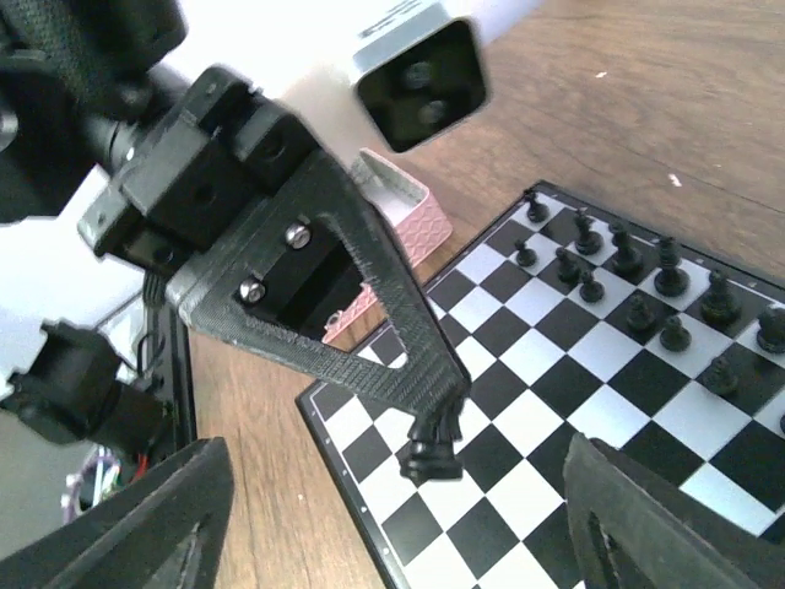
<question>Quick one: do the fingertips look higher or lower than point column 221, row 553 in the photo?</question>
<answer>higher</answer>
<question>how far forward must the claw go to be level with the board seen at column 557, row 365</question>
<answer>18.5cm</answer>
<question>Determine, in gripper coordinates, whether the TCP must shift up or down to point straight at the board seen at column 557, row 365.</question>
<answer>down</answer>
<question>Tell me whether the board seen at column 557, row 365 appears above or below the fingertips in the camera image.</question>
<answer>above</answer>
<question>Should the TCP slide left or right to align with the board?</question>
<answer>right</answer>
